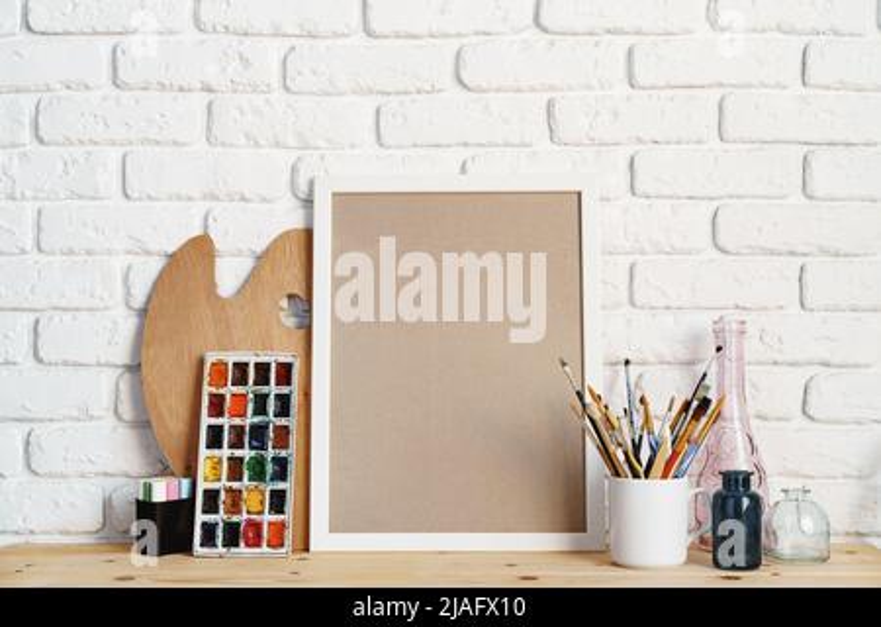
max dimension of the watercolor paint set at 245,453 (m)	0.21
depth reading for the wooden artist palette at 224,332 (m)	1.69
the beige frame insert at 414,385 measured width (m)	0.31
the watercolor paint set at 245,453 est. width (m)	0.10
